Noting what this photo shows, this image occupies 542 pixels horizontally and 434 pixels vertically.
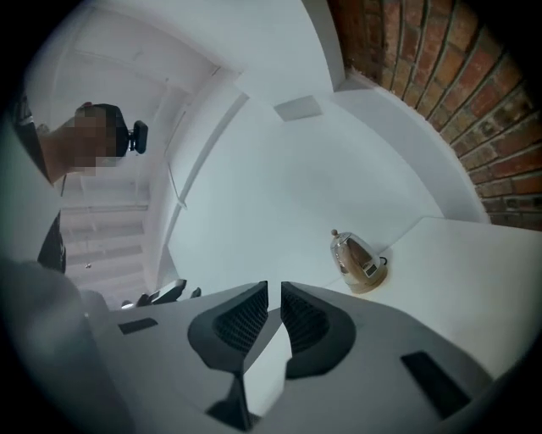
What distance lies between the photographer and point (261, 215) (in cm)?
77.3

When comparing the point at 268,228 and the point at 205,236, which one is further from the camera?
the point at 205,236

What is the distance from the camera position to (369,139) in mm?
383

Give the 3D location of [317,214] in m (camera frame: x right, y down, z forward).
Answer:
(0.230, -0.020, 0.604)

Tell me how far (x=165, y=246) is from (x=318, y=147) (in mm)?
2453

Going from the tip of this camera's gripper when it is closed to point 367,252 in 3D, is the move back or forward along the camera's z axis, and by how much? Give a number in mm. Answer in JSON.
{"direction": "forward", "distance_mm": 243}

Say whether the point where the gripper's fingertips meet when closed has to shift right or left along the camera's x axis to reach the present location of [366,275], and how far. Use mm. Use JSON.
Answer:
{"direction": "right", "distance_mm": 310}

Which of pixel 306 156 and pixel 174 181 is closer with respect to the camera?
pixel 306 156

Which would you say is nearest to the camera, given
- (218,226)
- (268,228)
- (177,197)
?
(268,228)

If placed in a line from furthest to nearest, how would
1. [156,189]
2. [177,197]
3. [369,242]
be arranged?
[156,189] → [177,197] → [369,242]

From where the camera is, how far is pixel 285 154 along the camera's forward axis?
0.666m

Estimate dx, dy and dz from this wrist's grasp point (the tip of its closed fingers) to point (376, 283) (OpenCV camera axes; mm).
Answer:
(347, 157, 206)

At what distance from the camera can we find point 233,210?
2.933 ft

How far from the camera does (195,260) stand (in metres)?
1.261

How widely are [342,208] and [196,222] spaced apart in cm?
126.2

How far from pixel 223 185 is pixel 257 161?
0.347m

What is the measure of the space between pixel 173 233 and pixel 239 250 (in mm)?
1353

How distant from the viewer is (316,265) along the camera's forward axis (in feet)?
2.025

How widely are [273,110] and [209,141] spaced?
60.7 cm

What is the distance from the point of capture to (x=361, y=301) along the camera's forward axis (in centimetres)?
6.4

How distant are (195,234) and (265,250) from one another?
34.21 inches

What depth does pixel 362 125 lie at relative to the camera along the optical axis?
365 mm

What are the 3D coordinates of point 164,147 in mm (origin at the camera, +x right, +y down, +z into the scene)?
(-1654, -1115, 1506)

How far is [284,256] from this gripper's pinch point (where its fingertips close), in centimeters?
63.1

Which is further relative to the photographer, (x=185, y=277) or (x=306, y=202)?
(x=185, y=277)

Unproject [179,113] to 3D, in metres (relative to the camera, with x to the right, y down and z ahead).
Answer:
(-1.257, -1.462, 1.250)

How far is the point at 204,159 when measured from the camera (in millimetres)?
1066
